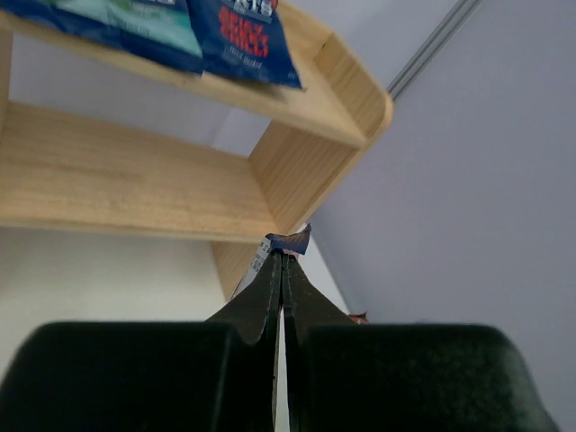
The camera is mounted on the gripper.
What depth would a depth sensor at the camera report for point (436, 58)? Measure in mm. Tell me briefly. Approximately 813 mm.
What depth would a depth sensor at the camera report for point (97, 25)? Measure in mm. Tell me briefly. Approximately 254 mm.
What depth would a depth sensor at the camera report for point (509, 128)? Measure in mm. Tell me briefly. Approximately 688 mm.
